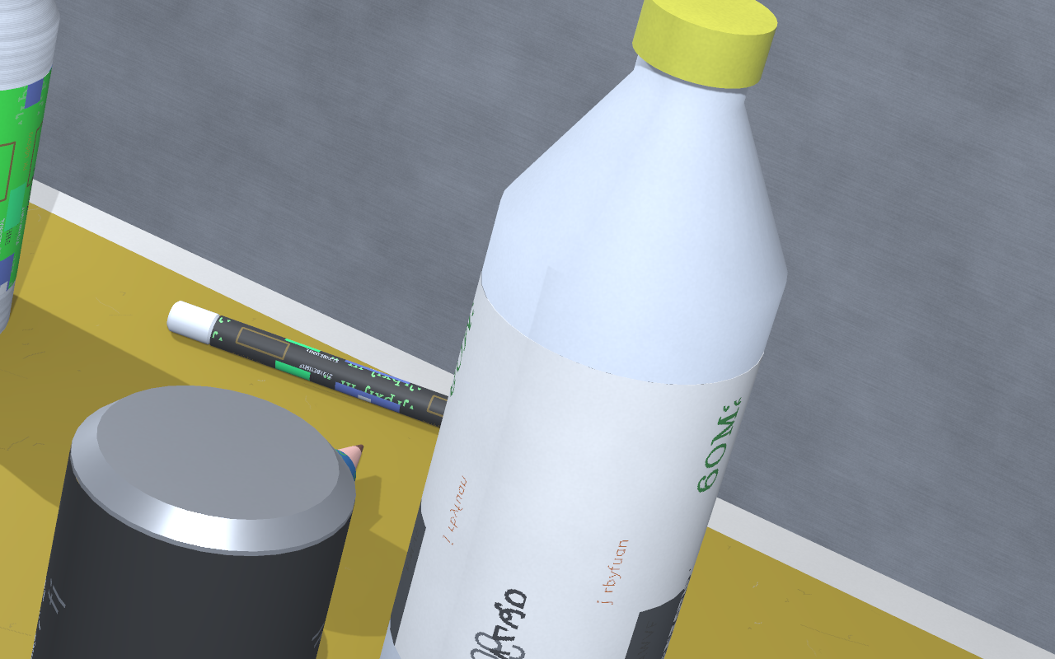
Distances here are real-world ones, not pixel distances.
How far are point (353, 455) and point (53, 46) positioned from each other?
5.58 inches

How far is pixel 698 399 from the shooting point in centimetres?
58.7

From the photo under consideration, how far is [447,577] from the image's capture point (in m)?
0.62

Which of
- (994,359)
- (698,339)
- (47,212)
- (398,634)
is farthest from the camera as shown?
(994,359)

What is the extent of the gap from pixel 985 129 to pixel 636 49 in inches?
20.14

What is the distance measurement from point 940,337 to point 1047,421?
5.7 centimetres

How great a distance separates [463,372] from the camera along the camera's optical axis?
60.8 centimetres

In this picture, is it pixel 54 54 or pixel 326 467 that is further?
pixel 54 54

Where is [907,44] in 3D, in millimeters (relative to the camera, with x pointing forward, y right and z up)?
(1061, 156, 117)

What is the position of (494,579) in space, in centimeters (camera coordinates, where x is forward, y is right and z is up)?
(60.9, -0.8, -5.9)

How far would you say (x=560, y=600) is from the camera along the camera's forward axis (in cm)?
60.7

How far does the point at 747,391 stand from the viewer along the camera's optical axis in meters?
0.60

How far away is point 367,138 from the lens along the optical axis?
1.19 m

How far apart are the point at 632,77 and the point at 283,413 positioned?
0.441 ft

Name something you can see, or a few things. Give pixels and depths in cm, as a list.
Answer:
- bottle [604,365]: 57.8 cm

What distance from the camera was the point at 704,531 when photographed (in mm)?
626

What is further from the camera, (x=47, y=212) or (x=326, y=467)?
(x=47, y=212)

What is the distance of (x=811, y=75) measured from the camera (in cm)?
108.4
